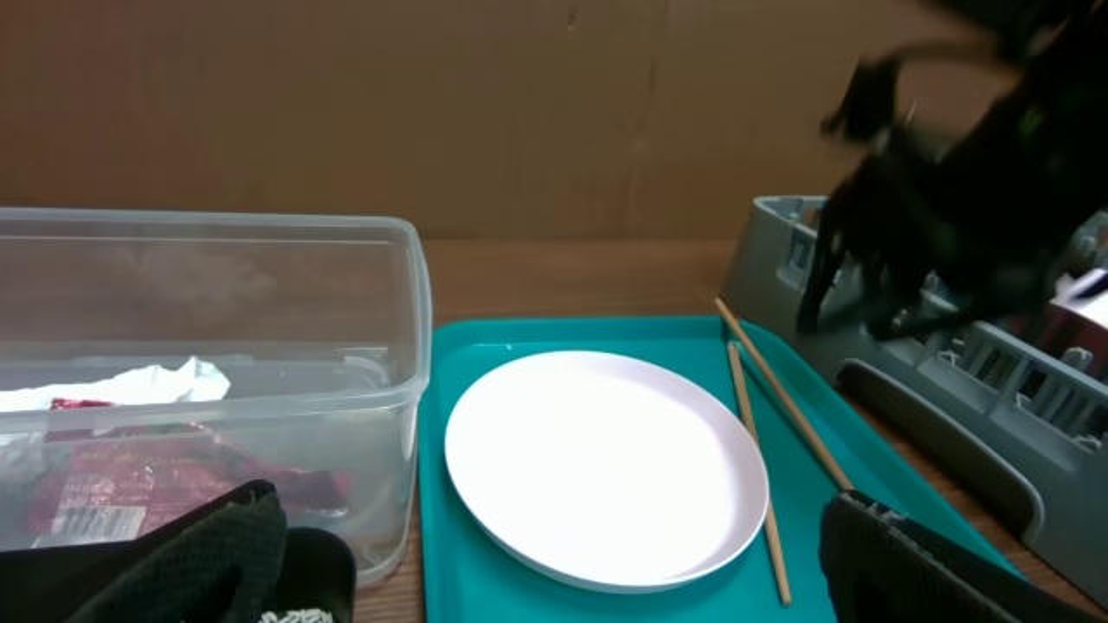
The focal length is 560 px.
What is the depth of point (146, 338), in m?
0.361
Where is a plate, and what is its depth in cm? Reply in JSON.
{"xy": [606, 466], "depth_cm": 33.4}
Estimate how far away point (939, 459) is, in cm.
39.0
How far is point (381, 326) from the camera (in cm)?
39.0
